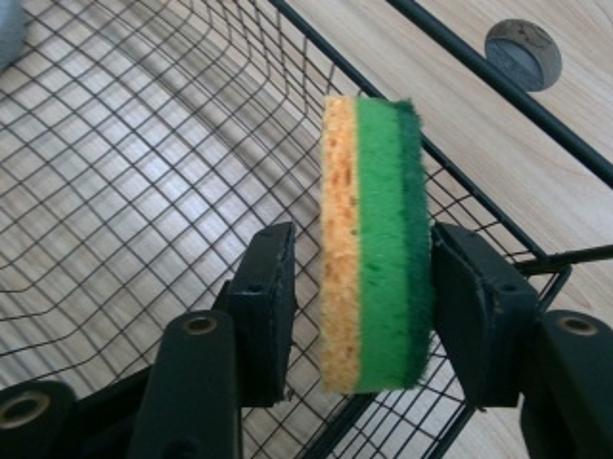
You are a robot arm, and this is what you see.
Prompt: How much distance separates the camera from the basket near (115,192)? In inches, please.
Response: 7.7 inches

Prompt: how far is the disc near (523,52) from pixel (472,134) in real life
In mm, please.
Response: 88 millimetres

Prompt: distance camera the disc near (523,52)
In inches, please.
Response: 10.2 inches

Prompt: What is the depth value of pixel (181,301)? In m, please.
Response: 0.185 metres

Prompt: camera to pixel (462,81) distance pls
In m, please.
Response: 0.231 metres

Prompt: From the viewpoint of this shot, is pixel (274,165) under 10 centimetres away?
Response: no

